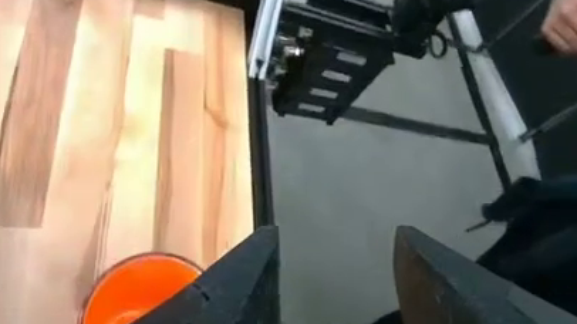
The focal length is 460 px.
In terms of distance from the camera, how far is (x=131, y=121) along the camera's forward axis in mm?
452

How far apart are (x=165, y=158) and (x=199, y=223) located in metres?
0.073

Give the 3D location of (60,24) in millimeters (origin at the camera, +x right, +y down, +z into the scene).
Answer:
(-230, -138, 470)

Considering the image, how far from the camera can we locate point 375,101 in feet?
6.549

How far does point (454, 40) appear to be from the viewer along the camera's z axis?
2.526 m

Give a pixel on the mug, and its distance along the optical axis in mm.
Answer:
[135,294], 294 mm

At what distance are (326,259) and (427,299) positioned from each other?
1.450m

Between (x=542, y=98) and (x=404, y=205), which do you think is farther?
(x=542, y=98)

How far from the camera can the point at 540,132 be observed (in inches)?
88.03

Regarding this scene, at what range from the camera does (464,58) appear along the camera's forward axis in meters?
2.471

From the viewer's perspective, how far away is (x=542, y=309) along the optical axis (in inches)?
2.59

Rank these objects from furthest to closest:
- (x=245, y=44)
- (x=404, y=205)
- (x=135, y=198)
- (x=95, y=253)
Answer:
1. (x=404, y=205)
2. (x=245, y=44)
3. (x=135, y=198)
4. (x=95, y=253)

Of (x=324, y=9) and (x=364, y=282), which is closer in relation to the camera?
(x=324, y=9)

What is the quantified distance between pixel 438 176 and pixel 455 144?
0.253 m

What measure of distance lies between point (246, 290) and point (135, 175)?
0.381 m

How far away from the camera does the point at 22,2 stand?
18.28 inches

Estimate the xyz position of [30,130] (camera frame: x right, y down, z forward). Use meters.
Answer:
(-0.225, -0.028, 0.407)

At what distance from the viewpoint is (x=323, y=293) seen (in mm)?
1436
